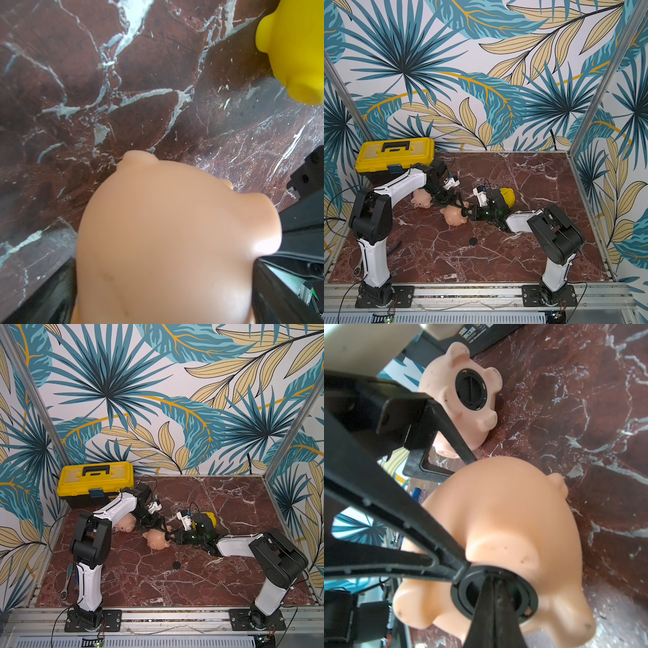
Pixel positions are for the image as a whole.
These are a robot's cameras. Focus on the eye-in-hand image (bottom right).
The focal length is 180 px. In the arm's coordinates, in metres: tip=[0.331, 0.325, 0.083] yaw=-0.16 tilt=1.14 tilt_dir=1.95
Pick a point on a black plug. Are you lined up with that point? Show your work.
Black plug: at (529, 600)
Spot straight below the gripper: (493, 587)
Gap right in the image: about 0.020 m
Gap up in the image: about -0.004 m
Image right, in the arm's axes = (cos(yaw), sin(yaw)) = (cos(-0.16), sin(-0.16)) = (0.987, -0.159)
Image up, in the arm's axes = (-sin(yaw), cos(yaw)) = (0.159, 0.987)
Move = gap right * image right + gap up * image up = 0.020 * (0.987, -0.159) + (-0.004) * (0.159, 0.987) = (0.019, -0.007) m
New position = tip + move = (0.331, 0.325) + (0.019, -0.007) = (0.350, 0.318) m
Length of the move = sqrt(0.019^2 + (-0.007)^2) = 0.02025 m
Lined up (within 0.02 m)? 0.02025 >= 0.02, so no
